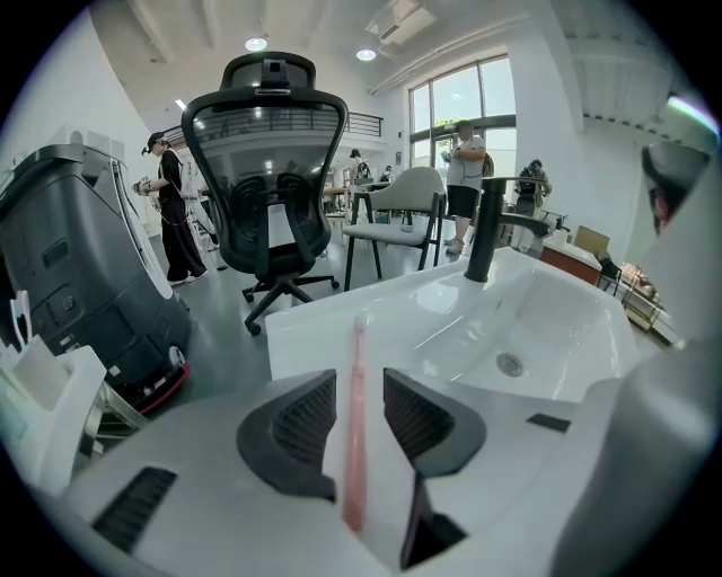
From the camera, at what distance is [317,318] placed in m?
0.202

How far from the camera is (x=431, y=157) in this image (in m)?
3.877

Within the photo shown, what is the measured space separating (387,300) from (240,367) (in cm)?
78.9

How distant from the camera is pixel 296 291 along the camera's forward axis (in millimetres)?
932

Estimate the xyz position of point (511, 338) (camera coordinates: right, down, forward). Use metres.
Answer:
(0.299, 0.100, 0.262)

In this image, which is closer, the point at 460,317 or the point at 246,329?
the point at 460,317

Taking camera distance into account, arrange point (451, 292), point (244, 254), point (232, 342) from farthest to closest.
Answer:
point (232, 342) > point (244, 254) > point (451, 292)

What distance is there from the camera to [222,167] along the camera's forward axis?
1.265 feet

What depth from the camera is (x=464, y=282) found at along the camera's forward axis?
0.913 ft

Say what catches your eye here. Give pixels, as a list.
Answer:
- toothbrush (358, 429)

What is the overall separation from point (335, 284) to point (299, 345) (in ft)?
3.498

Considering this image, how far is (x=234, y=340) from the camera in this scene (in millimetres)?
769

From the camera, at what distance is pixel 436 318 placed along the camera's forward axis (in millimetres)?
208

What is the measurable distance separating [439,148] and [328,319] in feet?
18.601

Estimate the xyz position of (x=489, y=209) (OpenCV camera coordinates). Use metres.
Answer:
(0.212, -0.130, 0.225)

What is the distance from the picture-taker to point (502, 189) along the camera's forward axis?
19.9 centimetres

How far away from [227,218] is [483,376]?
0.870 meters

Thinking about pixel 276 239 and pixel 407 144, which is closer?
pixel 276 239
